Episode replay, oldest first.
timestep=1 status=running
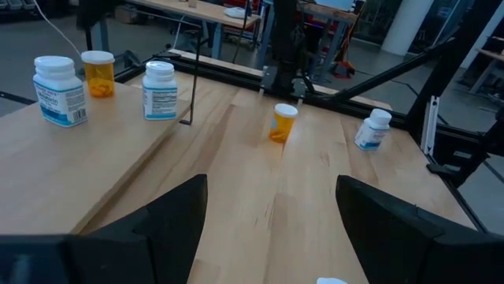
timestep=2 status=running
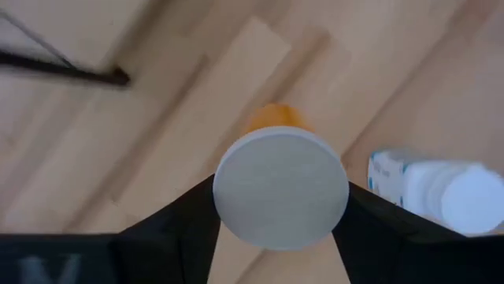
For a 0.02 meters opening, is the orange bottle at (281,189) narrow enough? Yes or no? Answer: no
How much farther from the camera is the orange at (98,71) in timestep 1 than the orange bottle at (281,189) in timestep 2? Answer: 0.319 meters
